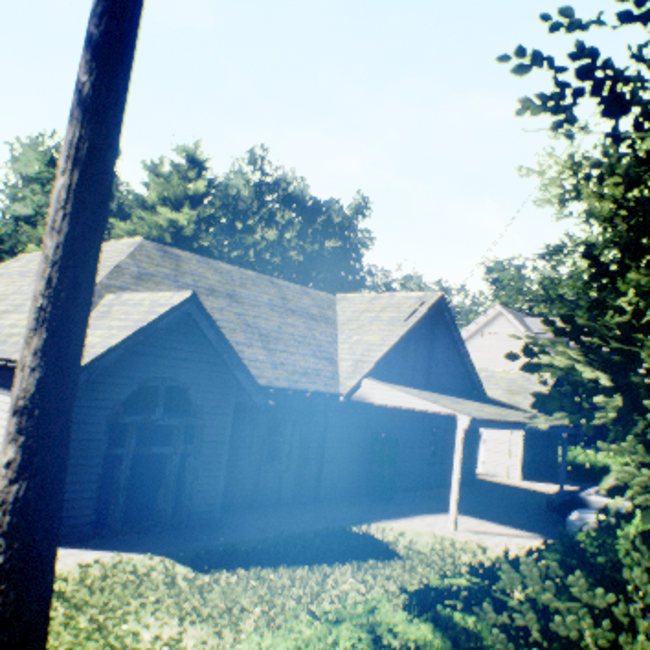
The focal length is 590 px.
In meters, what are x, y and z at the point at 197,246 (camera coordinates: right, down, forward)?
(-11.49, -7.03, 52.85)

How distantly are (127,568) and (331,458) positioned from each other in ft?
30.7

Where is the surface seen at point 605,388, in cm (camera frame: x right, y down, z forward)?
(166, 38, 348)

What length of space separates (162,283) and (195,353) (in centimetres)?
487

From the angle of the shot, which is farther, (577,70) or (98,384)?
(98,384)

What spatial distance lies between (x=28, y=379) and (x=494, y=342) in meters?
48.2

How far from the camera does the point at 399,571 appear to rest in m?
12.2

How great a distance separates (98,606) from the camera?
8.85 metres

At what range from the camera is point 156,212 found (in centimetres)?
5499

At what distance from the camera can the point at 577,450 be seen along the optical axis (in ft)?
117

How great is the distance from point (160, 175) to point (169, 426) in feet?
157

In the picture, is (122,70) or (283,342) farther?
(283,342)

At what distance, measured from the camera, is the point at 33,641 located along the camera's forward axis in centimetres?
543

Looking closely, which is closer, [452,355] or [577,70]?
[577,70]

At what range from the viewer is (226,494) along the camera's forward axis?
16114 mm

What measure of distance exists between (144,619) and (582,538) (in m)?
6.52

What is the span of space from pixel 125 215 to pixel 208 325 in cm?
6084

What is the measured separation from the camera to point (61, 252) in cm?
556

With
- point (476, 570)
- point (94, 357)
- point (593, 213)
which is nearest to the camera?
point (593, 213)

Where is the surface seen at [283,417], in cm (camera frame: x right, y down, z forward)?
(-123, 278, 1765)

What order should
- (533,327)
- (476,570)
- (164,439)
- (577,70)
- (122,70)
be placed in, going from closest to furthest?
(577,70)
(122,70)
(476,570)
(164,439)
(533,327)

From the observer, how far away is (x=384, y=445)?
2042cm

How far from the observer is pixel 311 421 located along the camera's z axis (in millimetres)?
18562
